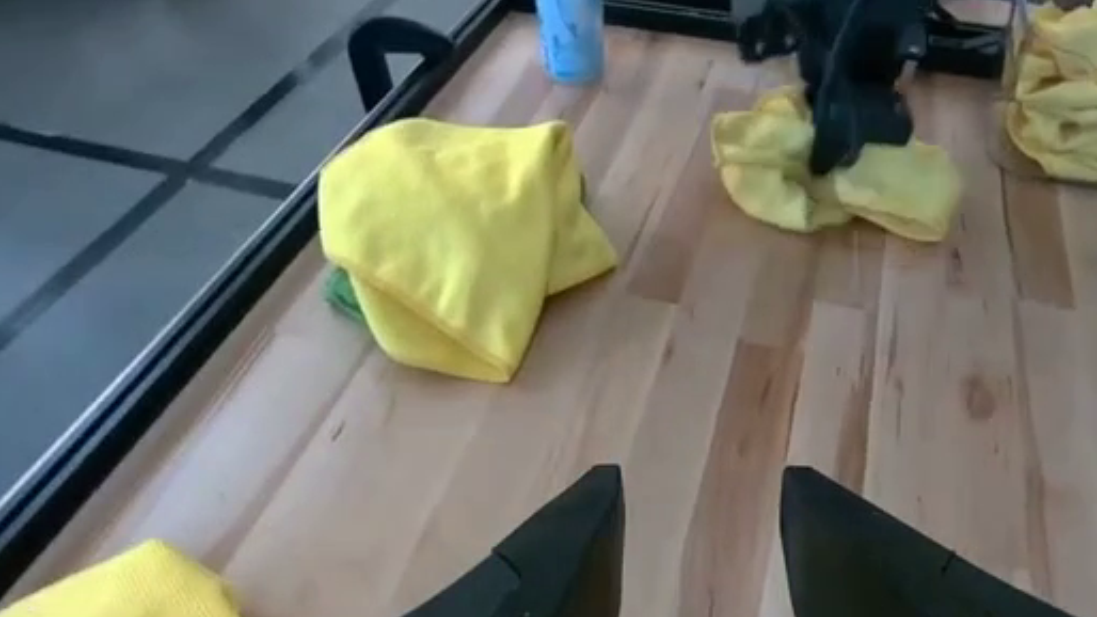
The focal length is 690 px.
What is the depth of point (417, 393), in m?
0.422
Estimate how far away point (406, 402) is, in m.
0.417
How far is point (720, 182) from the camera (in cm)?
55.7
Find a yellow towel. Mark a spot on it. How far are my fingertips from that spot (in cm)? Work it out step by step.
Where the fingertips would meet: pixel (711, 502), depth ≈ 11.0 cm
Yellow towel: pixel (459, 229), depth ≈ 41.8 cm
Ahead = object depth - fingertip depth = 41.8 - 11.0 = 30.8 cm
Right of the fingertips ≈ -12.4 cm
Down from the fingertips ≈ -11.1 cm
Straight-line distance = √(ahead² + right² + down²) = √(30.8² + (-12.4)² + (-11.1)²) = 35.0 cm
